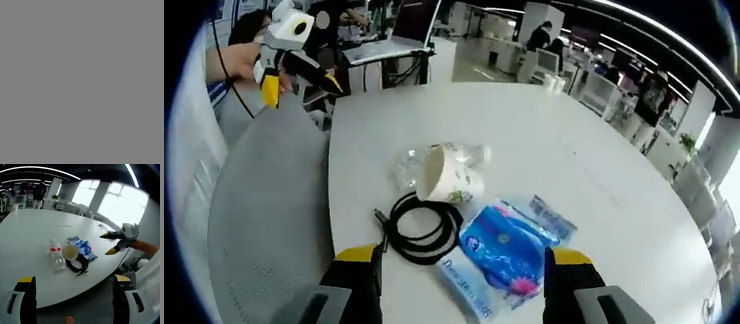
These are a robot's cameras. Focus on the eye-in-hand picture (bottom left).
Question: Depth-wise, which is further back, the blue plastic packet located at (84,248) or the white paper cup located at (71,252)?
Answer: The blue plastic packet.

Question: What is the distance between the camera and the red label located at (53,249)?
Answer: 305 millimeters from the camera.

